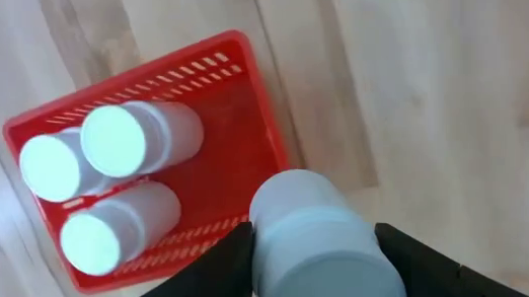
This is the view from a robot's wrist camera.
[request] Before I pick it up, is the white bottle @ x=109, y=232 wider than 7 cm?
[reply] no
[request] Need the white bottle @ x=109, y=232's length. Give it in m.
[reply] 0.077 m
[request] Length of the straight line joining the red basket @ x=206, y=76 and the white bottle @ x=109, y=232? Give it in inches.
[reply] 4.2 in
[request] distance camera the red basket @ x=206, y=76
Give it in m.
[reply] 0.202 m
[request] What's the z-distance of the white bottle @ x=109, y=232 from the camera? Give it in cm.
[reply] 17.7 cm
